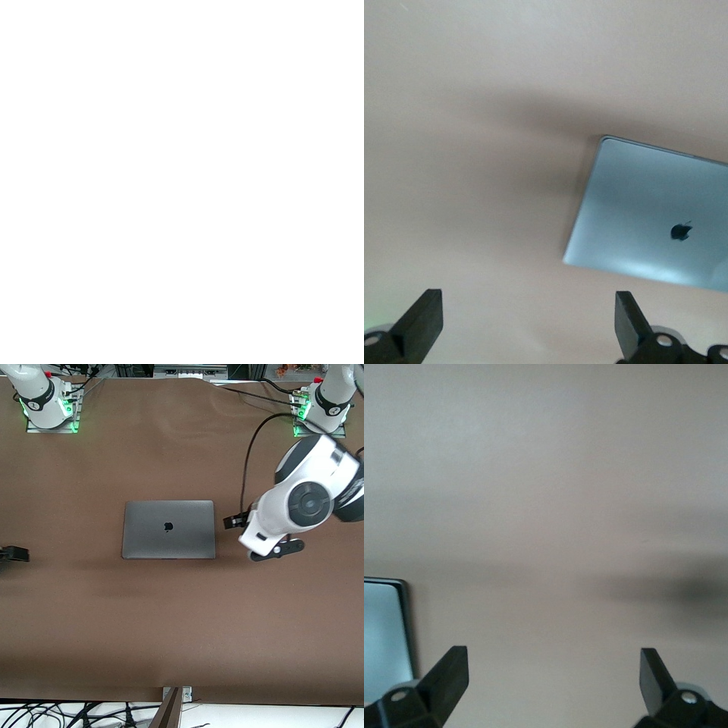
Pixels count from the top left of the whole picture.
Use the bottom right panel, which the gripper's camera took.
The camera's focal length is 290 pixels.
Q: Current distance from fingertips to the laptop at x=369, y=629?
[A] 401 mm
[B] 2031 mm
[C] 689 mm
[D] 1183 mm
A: A
